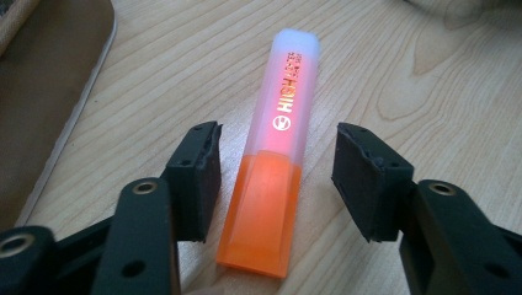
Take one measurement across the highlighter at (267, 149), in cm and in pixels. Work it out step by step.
Physical size ≈ 2.3 cm
Opposite edges: (246, 145), (303, 157)
Size in pixels = √((303 - 246)² + (157 - 145)²) = 58 px
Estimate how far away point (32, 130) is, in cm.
10.0
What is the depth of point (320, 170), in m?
0.118
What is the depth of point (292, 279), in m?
0.095
